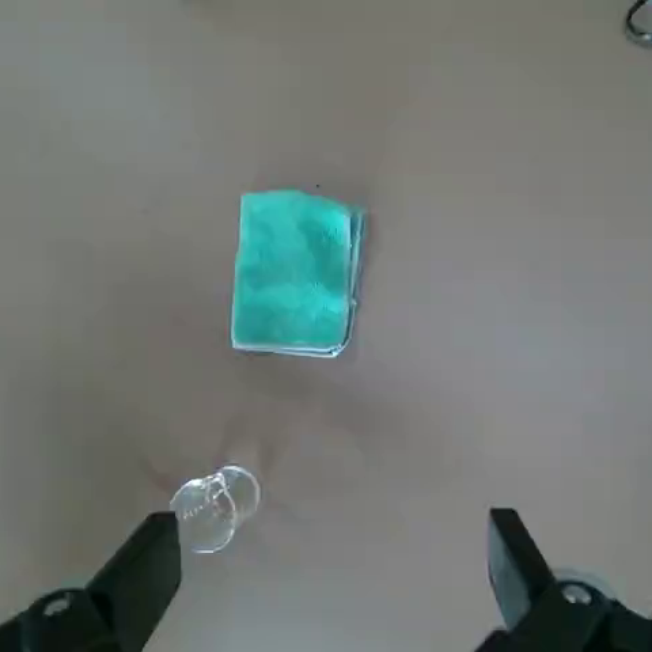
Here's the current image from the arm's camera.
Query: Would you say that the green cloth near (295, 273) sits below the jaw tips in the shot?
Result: No
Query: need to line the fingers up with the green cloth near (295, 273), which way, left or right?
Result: Left
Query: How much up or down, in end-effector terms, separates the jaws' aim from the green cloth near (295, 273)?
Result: Up: 6.6 cm
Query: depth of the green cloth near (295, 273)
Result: Roughly 48.8 cm
